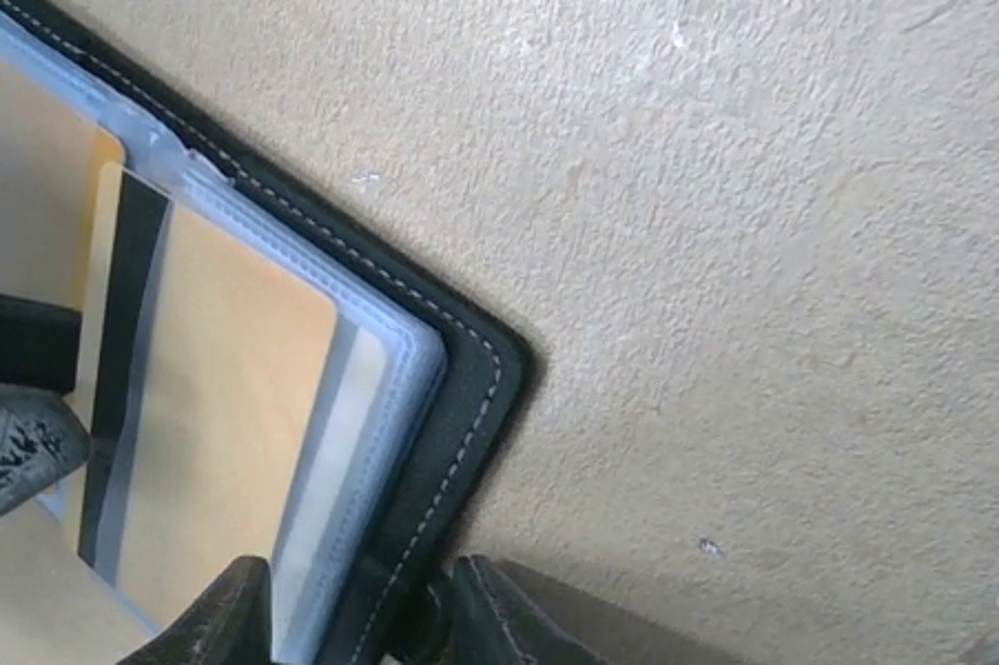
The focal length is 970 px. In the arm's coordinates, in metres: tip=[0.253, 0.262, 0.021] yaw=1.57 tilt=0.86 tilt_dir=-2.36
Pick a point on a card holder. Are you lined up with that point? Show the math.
Card holder: pixel (382, 630)
Where the gripper would land if it went straight down: (384, 560)
Gap right in the image: about -0.001 m
Gap up in the image: about -0.013 m
Image right, in the arm's axes = (cos(yaw), sin(yaw)) = (cos(1.57), sin(1.57)) = (0.001, 1.000)
Image up, in the arm's axes = (-sin(yaw), cos(yaw)) = (-1.000, 0.001)
Move = gap right * image right + gap up * image up = -0.001 * (0.001, 1.000) + (-0.013) * (-1.000, 0.001) = (0.013, -0.001) m
Goal = tip + move = (0.253, 0.262) + (0.013, -0.001) = (0.266, 0.261) m
Length of the move = sqrt(0.013^2 + (-0.001)^2) = 0.013 m
Lined up (within 0.02 m)? 0.013 < 0.02, so yes
